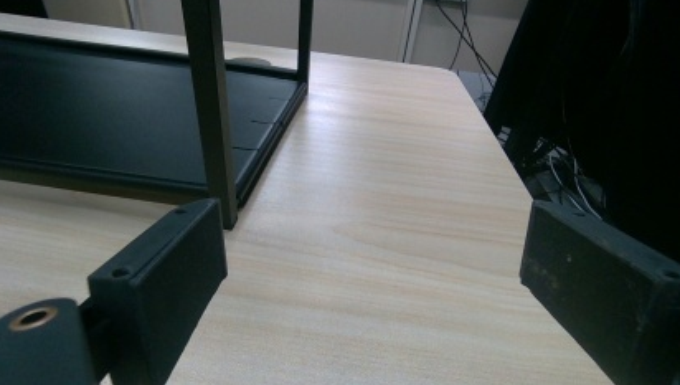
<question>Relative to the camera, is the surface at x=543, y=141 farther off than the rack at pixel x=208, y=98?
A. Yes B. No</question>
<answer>A</answer>
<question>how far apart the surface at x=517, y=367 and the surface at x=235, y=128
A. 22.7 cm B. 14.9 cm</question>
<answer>A</answer>
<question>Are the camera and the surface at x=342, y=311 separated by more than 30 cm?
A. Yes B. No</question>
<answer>B</answer>
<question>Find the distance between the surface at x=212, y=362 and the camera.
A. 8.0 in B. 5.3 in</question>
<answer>B</answer>
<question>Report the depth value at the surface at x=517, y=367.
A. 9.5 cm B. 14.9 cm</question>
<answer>B</answer>
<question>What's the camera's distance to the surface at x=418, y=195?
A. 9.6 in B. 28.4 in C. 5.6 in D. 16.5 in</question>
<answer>A</answer>
